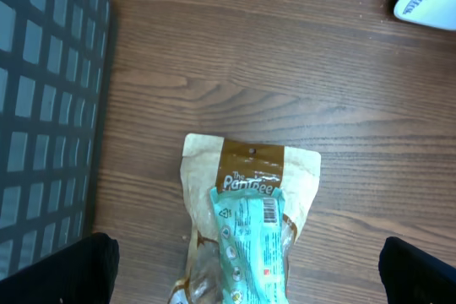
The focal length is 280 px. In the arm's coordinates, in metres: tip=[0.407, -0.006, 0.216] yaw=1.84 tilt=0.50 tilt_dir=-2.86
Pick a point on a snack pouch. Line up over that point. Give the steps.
Snack pouch: at (238, 173)
Going straight down, the gripper lands at: (245, 193)
Offset right in the image ~ -0.007 m
Offset up in the image ~ 0.019 m
Image right, in the arm's axes = (cos(yaw), sin(yaw)) = (cos(1.84), sin(1.84)) = (-0.266, 0.964)
Image up, in the arm's axes = (-sin(yaw), cos(yaw)) = (-0.964, -0.266)
Move = offset right * image right + offset up * image up = -0.007 * (-0.266, 0.964) + 0.019 * (-0.964, -0.266) = (-0.016, -0.012) m
Target = tip + move = (0.407, -0.006) + (-0.016, -0.012) = (0.391, -0.018) m
Length of the move = sqrt((-0.016)**2 + (-0.012)**2) = 0.02000 m
Already lined up (within 0.02 m)? 0.02000 >= 0.02, so no
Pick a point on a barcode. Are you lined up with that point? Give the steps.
Barcode: at (270, 202)
Going straight down, the gripper lands at: (245, 193)
Offset right in the image ~ 0.025 m
Offset up in the image ~ -0.009 m
Image right, in the arm's axes = (cos(yaw), sin(yaw)) = (cos(1.84), sin(1.84)) = (-0.266, 0.964)
Image up, in the arm's axes = (-sin(yaw), cos(yaw)) = (-0.964, -0.266)
Move = offset right * image right + offset up * image up = 0.025 * (-0.266, 0.964) + (-0.009) * (-0.964, -0.266) = (0.002, 0.026) m
Target = tip + move = (0.407, -0.006) + (0.002, 0.026) = (0.409, 0.020) m
Length of the move = sqrt(0.002**2 + 0.026**2) = 0.026 m
Lined up (within 0.02 m)? 0.026 >= 0.02, so no
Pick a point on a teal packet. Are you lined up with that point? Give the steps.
Teal packet: at (247, 209)
Going straight down, the gripper lands at: (245, 193)
Offset right in the image ~ 0.002 m
Offset up in the image ~ -0.015 m
Image right, in the arm's axes = (cos(yaw), sin(yaw)) = (cos(1.84), sin(1.84)) = (-0.266, 0.964)
Image up, in the arm's axes = (-sin(yaw), cos(yaw)) = (-0.964, -0.266)
Move = offset right * image right + offset up * image up = 0.002 * (-0.266, 0.964) + (-0.015) * (-0.964, -0.266) = (0.014, 0.006) m
Target = tip + move = (0.407, -0.006) + (0.014, 0.006) = (0.421, 0.000) m
Length of the move = sqrt(0.014**2 + 0.006**2) = 0.015 m
Lined up (within 0.02 m)? 0.015 < 0.02, so yes
